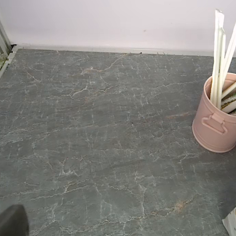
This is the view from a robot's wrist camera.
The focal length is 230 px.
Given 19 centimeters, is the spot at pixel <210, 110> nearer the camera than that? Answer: no
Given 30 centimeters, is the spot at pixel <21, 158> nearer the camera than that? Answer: no
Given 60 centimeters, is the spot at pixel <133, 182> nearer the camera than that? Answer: yes
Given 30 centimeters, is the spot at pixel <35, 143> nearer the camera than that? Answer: no
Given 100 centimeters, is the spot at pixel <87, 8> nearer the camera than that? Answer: yes
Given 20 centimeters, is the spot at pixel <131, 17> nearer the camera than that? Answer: no
